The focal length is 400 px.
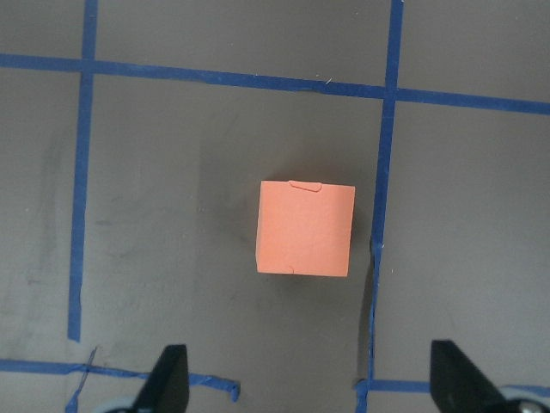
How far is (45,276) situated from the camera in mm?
312

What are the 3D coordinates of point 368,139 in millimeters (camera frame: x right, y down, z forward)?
(73, -54, 316)

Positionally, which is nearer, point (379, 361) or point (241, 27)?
point (241, 27)

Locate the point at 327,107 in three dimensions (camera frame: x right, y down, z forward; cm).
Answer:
(4.1, -7.8, 31.3)

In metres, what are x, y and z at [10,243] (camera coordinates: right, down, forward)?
(-0.206, 0.027, 0.309)

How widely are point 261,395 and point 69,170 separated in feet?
0.774

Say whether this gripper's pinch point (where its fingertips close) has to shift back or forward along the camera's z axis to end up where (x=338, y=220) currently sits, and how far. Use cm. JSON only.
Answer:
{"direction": "forward", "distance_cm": 10.3}

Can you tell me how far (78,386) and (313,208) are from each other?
240 millimetres

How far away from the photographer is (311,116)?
312mm

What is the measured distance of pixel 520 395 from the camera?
1.110ft

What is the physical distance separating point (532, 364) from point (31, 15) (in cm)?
48.9

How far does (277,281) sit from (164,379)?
20.6cm

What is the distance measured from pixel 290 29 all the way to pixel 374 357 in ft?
0.890

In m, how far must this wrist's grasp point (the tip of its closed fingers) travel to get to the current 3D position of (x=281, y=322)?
0.168

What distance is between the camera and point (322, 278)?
0.324 m

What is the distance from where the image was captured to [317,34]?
0.308m

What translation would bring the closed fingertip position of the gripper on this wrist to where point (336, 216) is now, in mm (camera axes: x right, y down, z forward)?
(28, -52, 103)

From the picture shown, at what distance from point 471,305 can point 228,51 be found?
28.3cm

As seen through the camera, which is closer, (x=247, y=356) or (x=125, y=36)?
(x=125, y=36)

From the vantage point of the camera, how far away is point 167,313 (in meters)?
0.319

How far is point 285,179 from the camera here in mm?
316

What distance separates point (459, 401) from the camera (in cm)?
12.3

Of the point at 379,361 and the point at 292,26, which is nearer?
the point at 292,26

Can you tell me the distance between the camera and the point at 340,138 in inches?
12.40

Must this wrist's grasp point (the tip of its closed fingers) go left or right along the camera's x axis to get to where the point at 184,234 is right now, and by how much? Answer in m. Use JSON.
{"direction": "left", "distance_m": 0.085}
